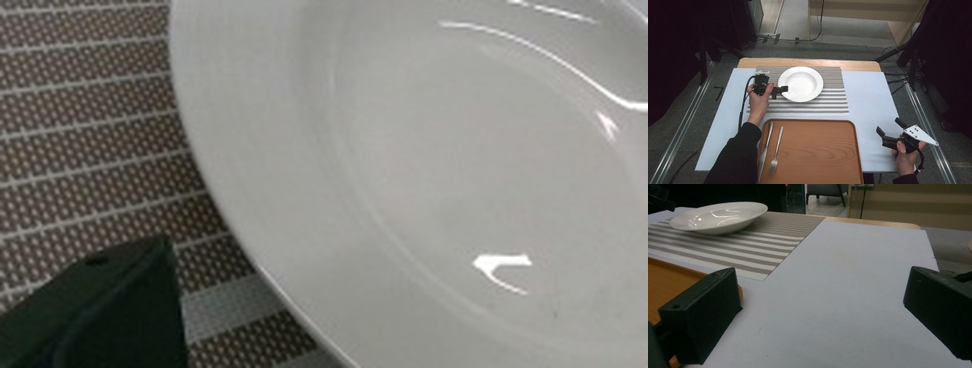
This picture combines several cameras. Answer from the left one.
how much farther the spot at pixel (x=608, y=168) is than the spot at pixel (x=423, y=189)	3.0 centimeters
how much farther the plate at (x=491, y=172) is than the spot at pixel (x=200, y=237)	3.3 centimeters
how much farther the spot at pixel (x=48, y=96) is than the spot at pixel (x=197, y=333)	2.6 centimeters
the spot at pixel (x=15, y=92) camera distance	16.7 centimeters
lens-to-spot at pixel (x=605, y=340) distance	15.7 centimeters
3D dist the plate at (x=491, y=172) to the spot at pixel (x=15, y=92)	12.7 centimeters
